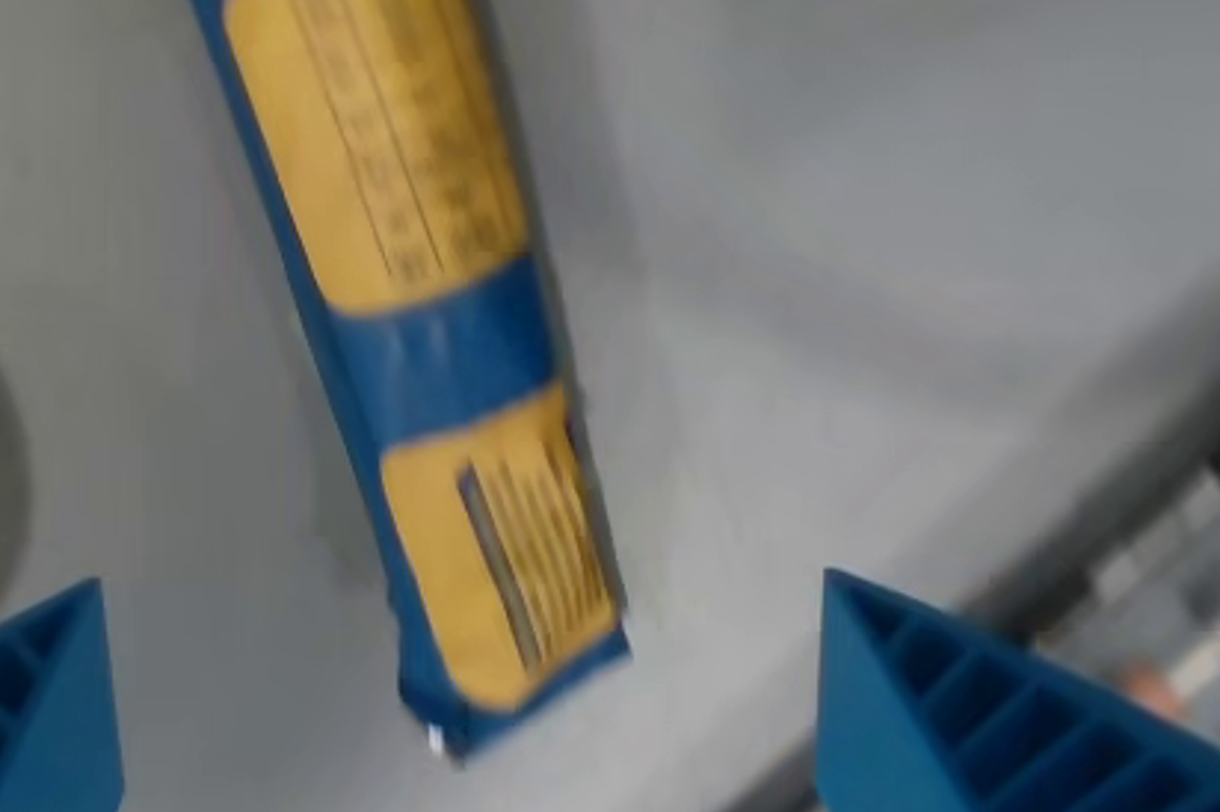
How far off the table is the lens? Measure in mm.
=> 289 mm
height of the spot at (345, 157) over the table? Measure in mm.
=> 29 mm
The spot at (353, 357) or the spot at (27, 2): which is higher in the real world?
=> The spot at (353, 357)
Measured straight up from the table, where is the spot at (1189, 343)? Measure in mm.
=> 0 mm
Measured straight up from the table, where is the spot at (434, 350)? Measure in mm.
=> 29 mm
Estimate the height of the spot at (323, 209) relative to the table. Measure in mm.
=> 27 mm
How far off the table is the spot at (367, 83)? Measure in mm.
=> 30 mm
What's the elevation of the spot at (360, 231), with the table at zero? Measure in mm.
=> 29 mm
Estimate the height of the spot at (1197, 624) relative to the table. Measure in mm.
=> 16 mm
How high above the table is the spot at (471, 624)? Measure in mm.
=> 28 mm
